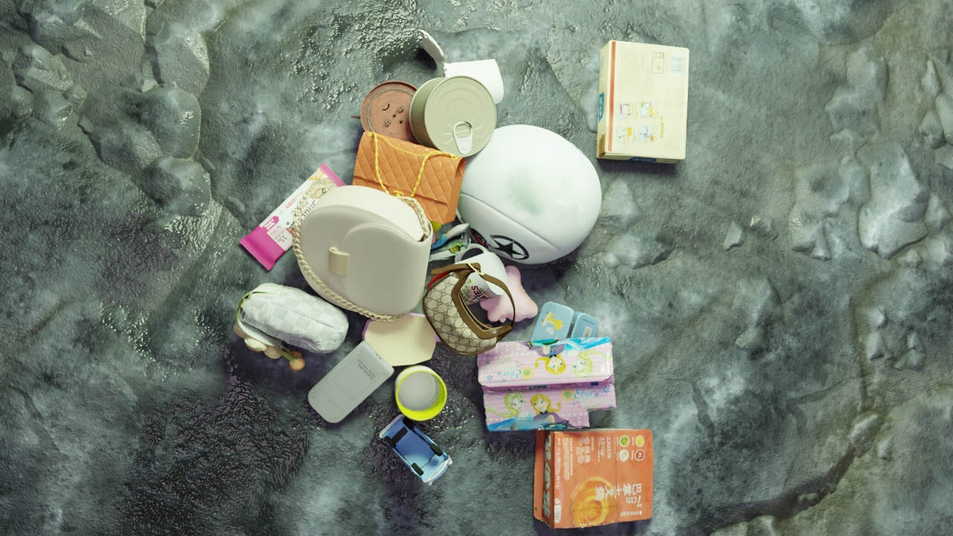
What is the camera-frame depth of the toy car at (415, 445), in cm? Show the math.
Edge pixels: (389, 423), (442, 475)
Real size parallel to the image plane ≈ 12.3 cm
Apparent size = √((442 - 389)² + (475 - 423)²) = 74 px
Focal length ≈ 680 px
Distance = focal length · real size / apparent size = 680 · 12.3 / 74 = 113.0 cm
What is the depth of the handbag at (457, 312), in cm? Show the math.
Edge pixels: (422, 309), (515, 309)
Real size parallel to the image plane ≈ 15.2 cm
Apparent size = 515 - 422 = 93 px
Distance = focal length · real size / apparent size = 680 · 15.2 / 93 = 111.1 cm
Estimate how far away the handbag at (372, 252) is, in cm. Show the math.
Edge pixels: (293, 249), (430, 249)
Real size parallel to the image plane ≈ 22.1 cm
Apparent size = 430 - 293 = 137 px
Distance = focal length · real size / apparent size = 680 · 22.1 / 137 = 109.7 cm
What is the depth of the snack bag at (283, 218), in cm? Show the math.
Edge pixels: (336, 175), (254, 257)
Real size parallel to the image plane ≈ 20.0 cm
Apparent size = √((336 - 254)² + (257 - 175)²) = 116 px
Distance = focal length · real size / apparent size = 680 · 20.0 / 116 = 117.2 cm
